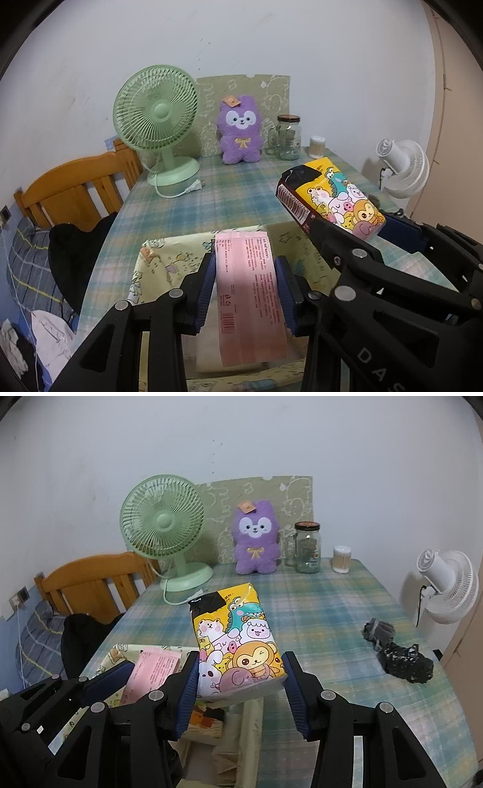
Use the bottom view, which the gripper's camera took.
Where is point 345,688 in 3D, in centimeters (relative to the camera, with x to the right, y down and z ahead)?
(15.1, 13.6, 24.0)

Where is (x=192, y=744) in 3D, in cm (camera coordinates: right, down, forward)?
(-5.9, 18.1, 18.8)

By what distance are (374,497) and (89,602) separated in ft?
4.254

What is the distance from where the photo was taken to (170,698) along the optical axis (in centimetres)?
7.3

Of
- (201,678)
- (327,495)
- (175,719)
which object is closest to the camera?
(175,719)

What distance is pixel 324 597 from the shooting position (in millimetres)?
449

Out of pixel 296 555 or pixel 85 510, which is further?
pixel 85 510

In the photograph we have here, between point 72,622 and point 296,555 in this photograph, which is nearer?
point 296,555

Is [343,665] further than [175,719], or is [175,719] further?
[343,665]

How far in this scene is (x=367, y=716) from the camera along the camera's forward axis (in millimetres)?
60

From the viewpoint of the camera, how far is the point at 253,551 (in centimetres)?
55.9

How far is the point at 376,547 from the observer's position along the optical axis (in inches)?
23.89

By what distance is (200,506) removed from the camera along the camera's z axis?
465 mm

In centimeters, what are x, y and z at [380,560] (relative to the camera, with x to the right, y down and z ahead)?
(51.9, -12.7, 62.8)

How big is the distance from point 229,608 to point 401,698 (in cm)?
28.9

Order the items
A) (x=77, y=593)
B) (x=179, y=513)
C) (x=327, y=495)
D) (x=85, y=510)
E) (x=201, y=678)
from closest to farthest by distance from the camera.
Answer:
(x=201, y=678), (x=179, y=513), (x=327, y=495), (x=85, y=510), (x=77, y=593)

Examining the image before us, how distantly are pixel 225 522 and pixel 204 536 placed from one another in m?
0.087

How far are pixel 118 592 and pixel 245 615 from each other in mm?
839

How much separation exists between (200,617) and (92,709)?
8.8 centimetres

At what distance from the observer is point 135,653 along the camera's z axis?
0.749 feet

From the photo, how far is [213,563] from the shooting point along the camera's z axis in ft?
2.306

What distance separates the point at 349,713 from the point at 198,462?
67.7 cm

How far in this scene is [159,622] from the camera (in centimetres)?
43.9
